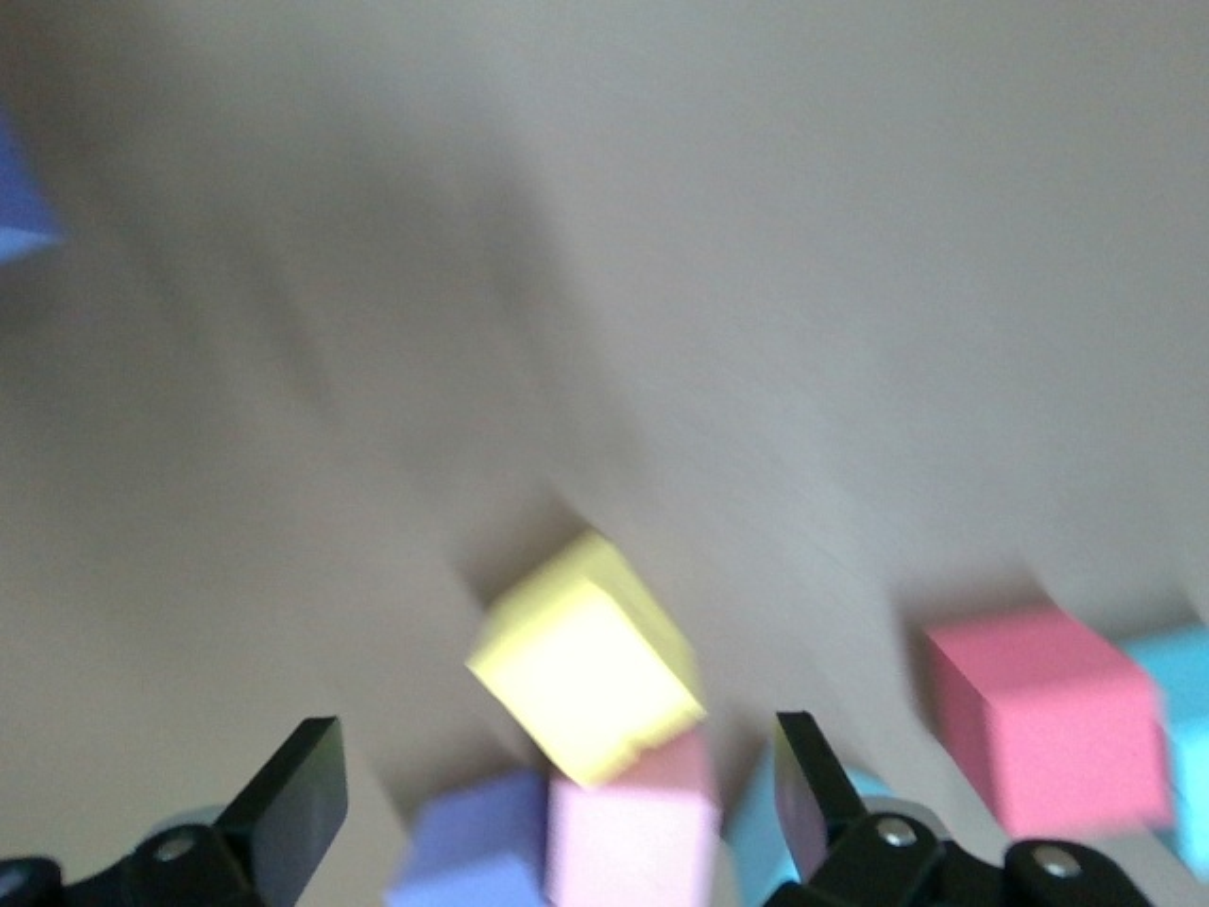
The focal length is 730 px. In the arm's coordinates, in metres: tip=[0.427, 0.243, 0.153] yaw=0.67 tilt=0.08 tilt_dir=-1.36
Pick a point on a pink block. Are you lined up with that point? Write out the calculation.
Pink block: pixel (631, 839)
Where the gripper would land: (594, 523)
Error right in the picture ≈ 0.015 m
Error up in the picture ≈ -0.113 m
Picture right, in the arm's axes = (cos(yaw), sin(yaw)) = (cos(0.67), sin(0.67)) = (0.784, 0.621)
Picture up, in the arm's axes = (-sin(yaw), cos(yaw)) = (-0.621, 0.784)
Move = error right × picture right + error up × picture up = 0.015 × (0.784, 0.621) + (-0.113) × (-0.621, 0.784) = (0.082, -0.079) m
Goal = tip + move = (0.427, 0.243) + (0.082, -0.079) = (0.509, 0.164) m
Length of the move = √(0.082² + (-0.079)²) = 0.114 m
Lined up (within 0.02 m)? 0.114 ≥ 0.02, so no
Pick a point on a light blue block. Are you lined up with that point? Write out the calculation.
Light blue block: pixel (480, 836)
Where the gripper would land: (594, 523)
Error right in the picture ≈ -0.049 m
Error up in the picture ≈ -0.128 m
Picture right, in the arm's axes = (cos(yaw), sin(yaw)) = (cos(0.67), sin(0.67)) = (0.784, 0.621)
Picture up, in the arm's axes = (-sin(yaw), cos(yaw)) = (-0.621, 0.784)
Move = error right × picture right + error up × picture up = -0.049 × (0.784, 0.621) + (-0.128) × (-0.621, 0.784) = (0.041, -0.131) m
Goal = tip + move = (0.427, 0.243) + (0.041, -0.131) = (0.468, 0.112) m
Length of the move = √(0.041² + (-0.131)²) = 0.137 m
Lined up (within 0.02 m)? 0.137 ≥ 0.02, so no
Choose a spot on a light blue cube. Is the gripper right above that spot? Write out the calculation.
Light blue cube: pixel (1174, 660)
Where the gripper would land: (594, 523)
Error right in the picture ≈ 0.247 m
Error up in the picture ≈ -0.059 m
Picture right, in the arm's axes = (cos(yaw), sin(yaw)) = (cos(0.67), sin(0.67)) = (0.784, 0.621)
Picture up, in the arm's axes = (-sin(yaw), cos(yaw)) = (-0.621, 0.784)
Move = error right × picture right + error up × picture up = 0.247 × (0.784, 0.621) + (-0.059) × (-0.621, 0.784) = (0.230, 0.107) m
Goal = tip + move = (0.427, 0.243) + (0.230, 0.107) = (0.657, 0.350) m
Length of the move = √(0.230² + 0.107²) = 0.254 m
Lined up (within 0.02 m)? 0.254 ≥ 0.02, so no
